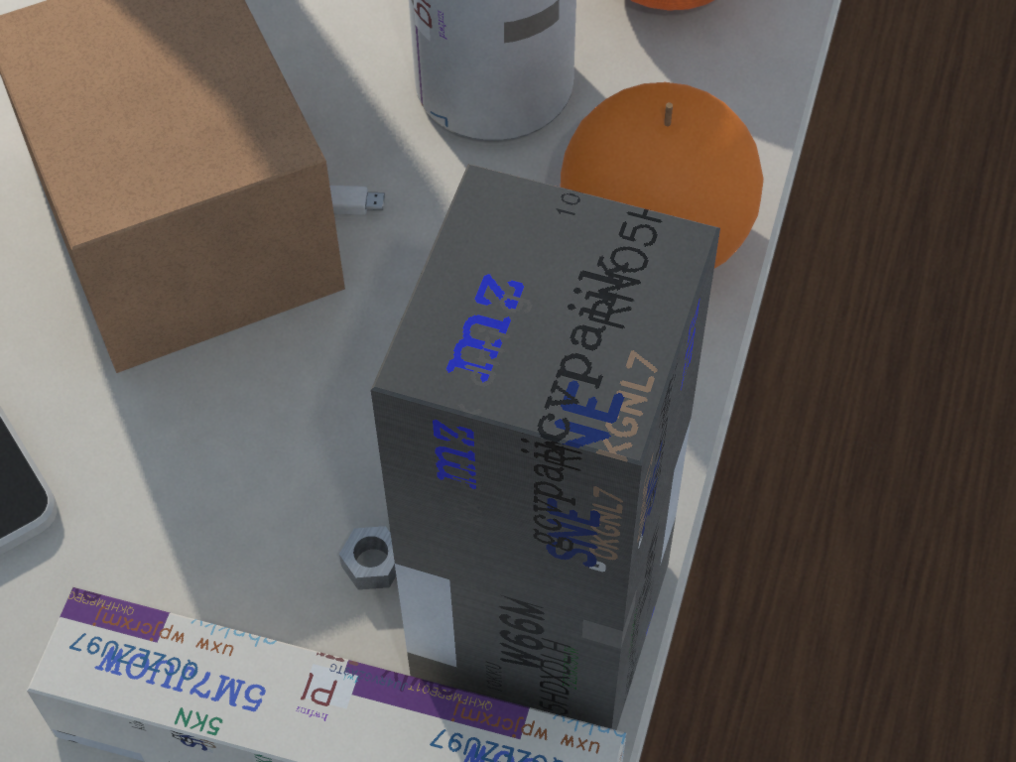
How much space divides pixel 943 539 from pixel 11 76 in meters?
1.10

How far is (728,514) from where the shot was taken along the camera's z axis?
158.3 cm

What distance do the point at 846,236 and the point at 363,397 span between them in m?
1.13

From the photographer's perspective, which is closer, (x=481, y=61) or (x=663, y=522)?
(x=663, y=522)

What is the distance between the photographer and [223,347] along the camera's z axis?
0.69 meters

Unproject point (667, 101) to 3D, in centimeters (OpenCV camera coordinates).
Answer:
(5.8, -10.2, 66.3)

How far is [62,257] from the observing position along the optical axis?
714 mm

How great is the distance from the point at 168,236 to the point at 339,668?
0.17 meters

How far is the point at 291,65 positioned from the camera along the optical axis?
0.77m

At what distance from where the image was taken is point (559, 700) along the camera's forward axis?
1.895ft

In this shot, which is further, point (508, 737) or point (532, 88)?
point (532, 88)

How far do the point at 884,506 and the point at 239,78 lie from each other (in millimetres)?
1047

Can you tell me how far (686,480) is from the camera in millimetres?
659

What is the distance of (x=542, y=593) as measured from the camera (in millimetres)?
514

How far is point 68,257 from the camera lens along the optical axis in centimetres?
71.4

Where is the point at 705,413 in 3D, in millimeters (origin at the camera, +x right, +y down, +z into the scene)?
(74, 12, 674)

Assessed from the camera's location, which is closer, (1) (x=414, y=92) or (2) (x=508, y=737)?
(2) (x=508, y=737)
